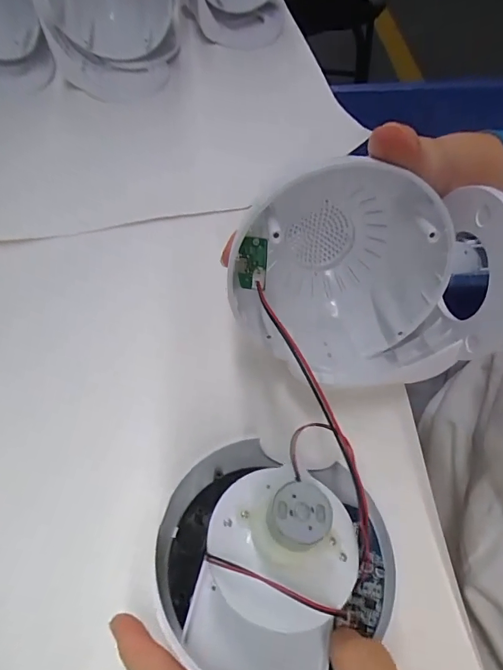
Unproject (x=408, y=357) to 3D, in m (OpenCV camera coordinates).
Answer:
(0.089, 0.013, 0.238)

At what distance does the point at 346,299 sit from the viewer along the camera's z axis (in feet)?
0.839

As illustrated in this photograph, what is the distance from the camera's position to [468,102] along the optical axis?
702 millimetres

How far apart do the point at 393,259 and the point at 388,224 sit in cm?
2.0

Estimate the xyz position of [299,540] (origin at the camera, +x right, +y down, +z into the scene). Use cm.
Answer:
(1.8, 7.6, 15.1)

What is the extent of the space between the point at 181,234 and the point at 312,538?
0.232 metres

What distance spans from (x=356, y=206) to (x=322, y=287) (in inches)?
1.98

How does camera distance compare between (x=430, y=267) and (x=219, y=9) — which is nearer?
(x=430, y=267)

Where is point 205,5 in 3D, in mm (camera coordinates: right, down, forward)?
(-47, -336, 450)

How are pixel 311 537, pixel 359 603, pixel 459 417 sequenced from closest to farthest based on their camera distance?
pixel 311 537
pixel 359 603
pixel 459 417

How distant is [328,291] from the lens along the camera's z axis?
0.258m

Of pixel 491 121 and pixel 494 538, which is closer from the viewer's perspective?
pixel 494 538

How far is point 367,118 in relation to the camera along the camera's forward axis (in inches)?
28.42

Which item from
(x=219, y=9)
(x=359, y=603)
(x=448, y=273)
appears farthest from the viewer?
(x=219, y=9)

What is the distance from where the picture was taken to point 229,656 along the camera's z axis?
163mm

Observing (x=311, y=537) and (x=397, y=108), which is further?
(x=397, y=108)

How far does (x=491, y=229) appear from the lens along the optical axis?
195mm

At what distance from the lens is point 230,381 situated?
272mm

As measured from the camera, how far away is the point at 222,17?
18.14 inches

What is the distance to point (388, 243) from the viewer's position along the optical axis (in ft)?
0.780

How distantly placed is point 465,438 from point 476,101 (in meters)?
0.640

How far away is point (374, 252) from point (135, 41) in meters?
0.347

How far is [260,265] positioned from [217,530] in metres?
0.126
